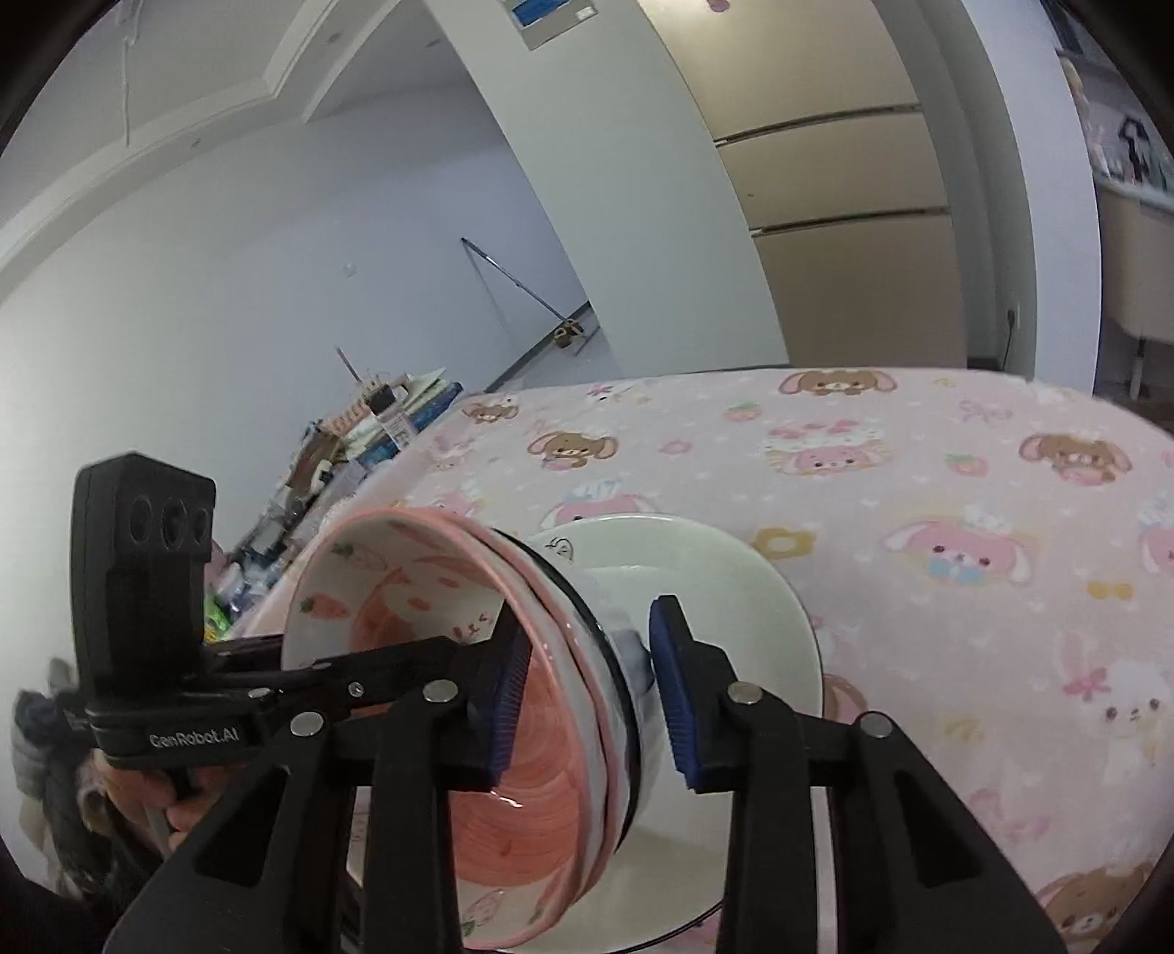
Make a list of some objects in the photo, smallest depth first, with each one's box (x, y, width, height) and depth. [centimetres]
white plate: [517, 514, 305, 440], 12.0 cm
beige cabinet: [719, 113, 228, 115], 62.3 cm
beige cabinet: [755, 215, 211, 152], 83.2 cm

